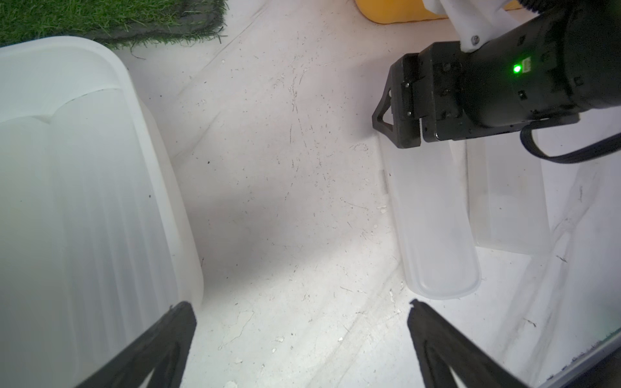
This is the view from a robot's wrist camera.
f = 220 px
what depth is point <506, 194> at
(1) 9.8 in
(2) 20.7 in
1
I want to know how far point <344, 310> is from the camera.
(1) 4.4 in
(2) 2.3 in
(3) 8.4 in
3
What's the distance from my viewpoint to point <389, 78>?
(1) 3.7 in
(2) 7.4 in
2
